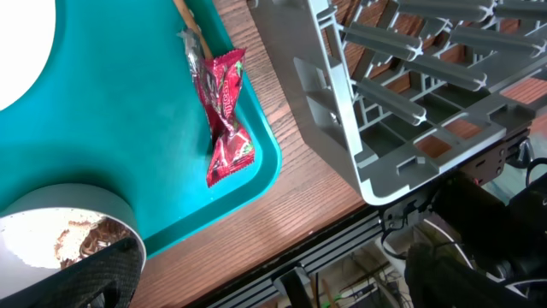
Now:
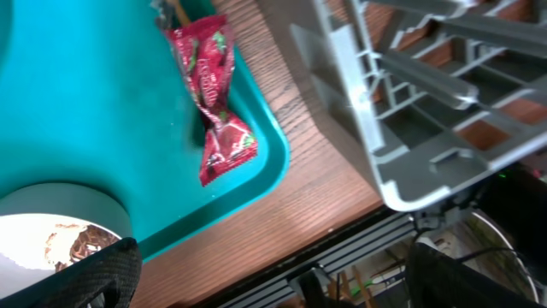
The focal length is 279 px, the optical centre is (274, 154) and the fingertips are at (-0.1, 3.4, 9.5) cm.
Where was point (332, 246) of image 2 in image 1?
[312, 247]
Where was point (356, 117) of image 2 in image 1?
[345, 129]
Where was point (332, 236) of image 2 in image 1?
[312, 238]
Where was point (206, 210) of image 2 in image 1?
[204, 212]
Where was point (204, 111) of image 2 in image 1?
[224, 122]
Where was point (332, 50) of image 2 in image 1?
[329, 79]
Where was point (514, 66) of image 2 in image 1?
[454, 95]
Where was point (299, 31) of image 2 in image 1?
[300, 63]
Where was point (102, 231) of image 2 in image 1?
[113, 228]
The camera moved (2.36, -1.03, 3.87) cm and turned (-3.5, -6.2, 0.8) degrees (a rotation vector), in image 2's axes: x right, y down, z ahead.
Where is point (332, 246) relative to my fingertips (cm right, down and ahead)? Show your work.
Same point in image 1: (312, 247)
Lens distortion: small
Without the rotation = (312, 247) rotated by (3.5, 6.2, -0.8) degrees = (344, 229)
Disparity in y = 229 - 246 = -17 px
Pixels from centre = 229 - 154 = 75 px
Depth = (focal length * move down - pixels from centre * move ahead) / disparity = (279 * (-1.03) - 75 * 3.87) / (-17) = (-287.37 - 290.25) / (-17) = -577.62 / (-17) = 34.0 cm
Right of the camera = (x - centre x) * depth / focal length = (332 - 274) * 34.0 / 279 = 7.1 cm
Down from the camera = (y - centre y) * depth / focal length = (246 - 154) * 34.0 / 279 = 11.2 cm
From the fingertips = (right, down, depth) - fingertips = (7.1, 11.2, 34.0) - (-0.1, 3.4, 9.5) = (7.2, 7.8, 24.5) cm
Between the fingers? no
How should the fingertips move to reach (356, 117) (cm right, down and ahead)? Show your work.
Same point in image 1: (345, 129)
Lens distortion: small
Without the rotation = (345, 129) rotated by (3.5, 6.2, -0.8) degrees = (378, 109)
Disparity in x = 378 - 356 = 22 px
Pixels from centre = 378 - 274 = 104 px
Depth = (focal length * move right - pixels from centre * move ahead) / disparity = (279 * 2.36 - 104 * 3.87) / 22 = (658.44 - 402.48) / 22 = 255.96 / 22 = 11.6 cm
Right of the camera = (x - centre x) * depth / focal length = (356 - 274) * 11.6 / 279 = 3.4 cm
Down from the camera = (y - centre y) * depth / focal length = (117 - 154) * 11.6 / 279 = -1.5 cm
From the fingertips = (right, down, depth) - fingertips = (3.4, -1.5, 11.6) - (-0.1, 3.4, 9.5) = (3.5, -4.9, 2.1) cm
Between the fingers? no
